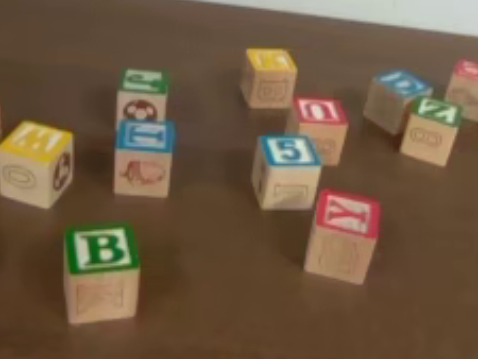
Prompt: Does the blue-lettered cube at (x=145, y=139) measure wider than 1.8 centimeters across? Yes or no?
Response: yes

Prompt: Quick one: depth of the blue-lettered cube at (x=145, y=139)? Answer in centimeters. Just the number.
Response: 37.1

